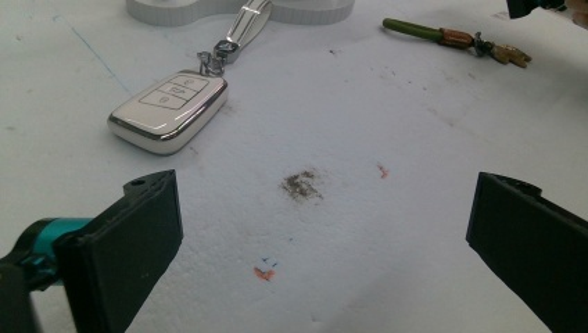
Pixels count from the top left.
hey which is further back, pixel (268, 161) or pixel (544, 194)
Pixel (544, 194)

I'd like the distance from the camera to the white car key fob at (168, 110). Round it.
17 cm

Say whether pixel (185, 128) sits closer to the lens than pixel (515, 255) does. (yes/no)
No

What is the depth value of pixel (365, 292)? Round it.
14 cm

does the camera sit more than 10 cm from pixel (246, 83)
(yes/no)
Yes

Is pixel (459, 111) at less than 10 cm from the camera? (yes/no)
No

